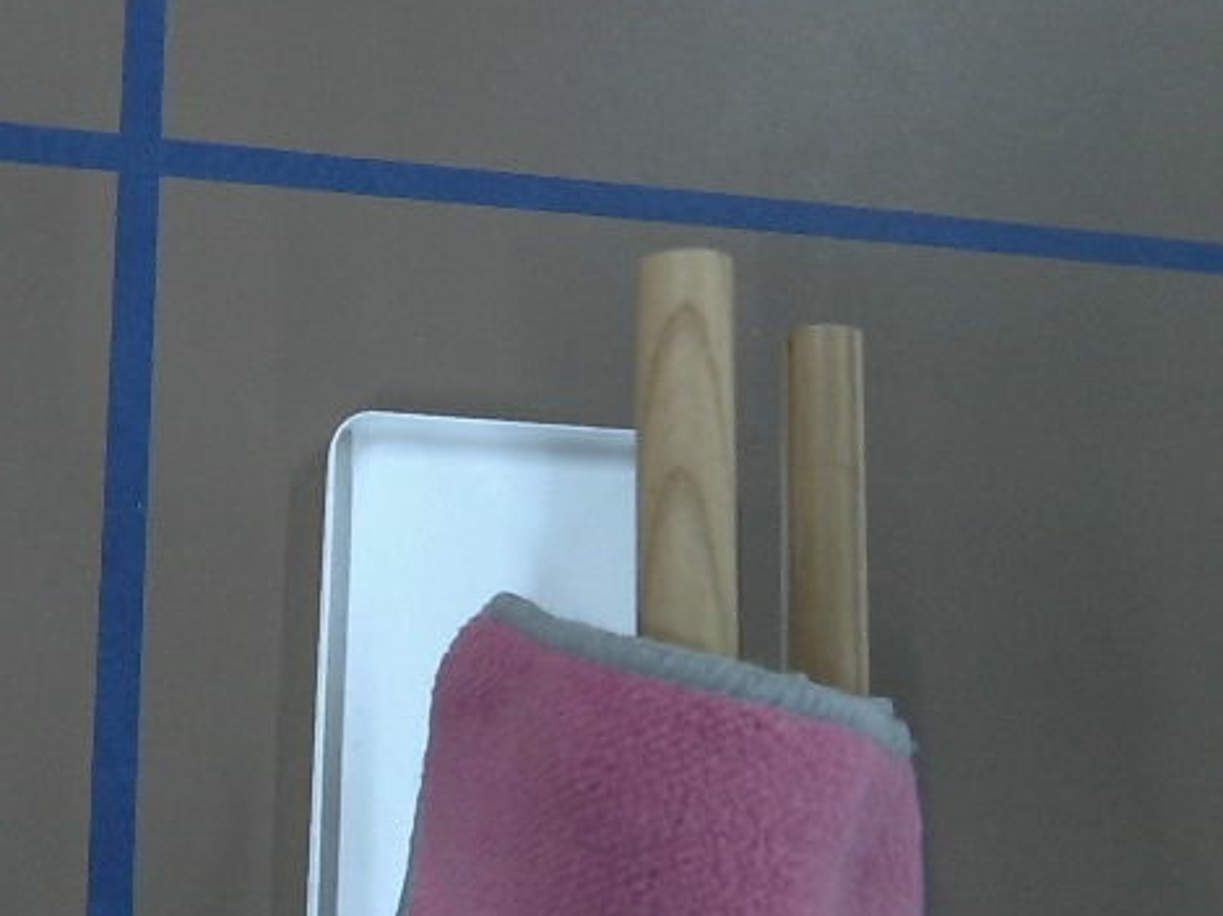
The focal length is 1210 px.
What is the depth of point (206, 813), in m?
0.283
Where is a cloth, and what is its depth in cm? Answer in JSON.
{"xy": [667, 880], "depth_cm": 16.4}
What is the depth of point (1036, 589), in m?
0.346
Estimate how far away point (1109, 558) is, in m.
0.354
